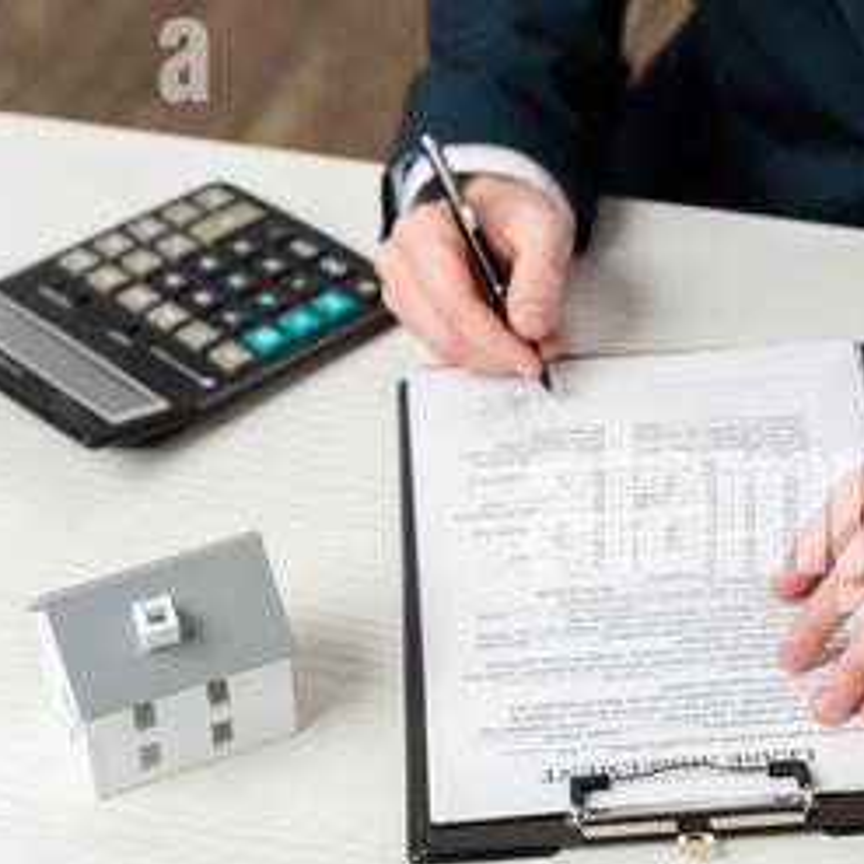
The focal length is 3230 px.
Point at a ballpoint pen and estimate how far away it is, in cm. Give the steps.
Location: (473, 239)
Edge pixels: (425, 134), (547, 390)
Size in pixels = sqrt((547 - 425)^2 + (390 - 134)^2) = 284 px
True size: about 13.1 cm
Distance from the camera = focal length * true size / size in pixels = 3230 * 13.1 / 284 = 149.0 cm
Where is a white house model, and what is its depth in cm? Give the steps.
Location: (173, 662)
Edge pixels: (64, 711), (285, 613)
Size in pixels = sqrt((285 - 64)^2 + (711 - 613)^2) = 242 px
True size: about 9.4 cm
Distance from the camera = focal length * true size / size in pixels = 3230 * 9.4 / 242 = 125.5 cm
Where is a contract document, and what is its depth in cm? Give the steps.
Location: (631, 582)
Edge pixels: (554, 813), (701, 358)
Size in pixels = sqrt((701 - 554)^2 + (813 - 358)^2) = 478 px
True size: about 20.3 cm
Distance from the camera = focal length * true size / size in pixels = 3230 * 20.3 / 478 = 137.2 cm
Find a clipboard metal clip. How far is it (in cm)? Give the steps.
Location: (694, 813)
Edge pixels: (568, 816), (816, 799)
Size in pixels = sqrt((816 - 568)^2 + (816 - 799)^2) = 249 px
True size: about 9.8 cm
Distance from the camera = focal length * true size / size in pixels = 3230 * 9.8 / 249 = 127.1 cm
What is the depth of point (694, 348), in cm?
150.1
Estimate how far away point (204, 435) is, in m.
1.44
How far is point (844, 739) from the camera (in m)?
1.30
